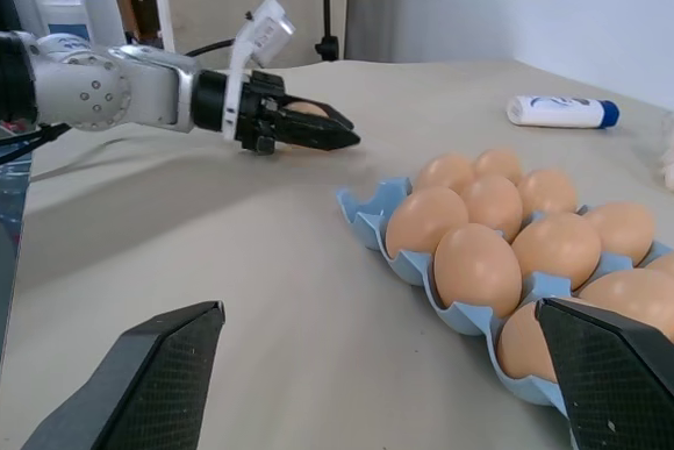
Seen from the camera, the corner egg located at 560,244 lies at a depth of 23.5 cm.
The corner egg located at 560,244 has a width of 4.2 cm.
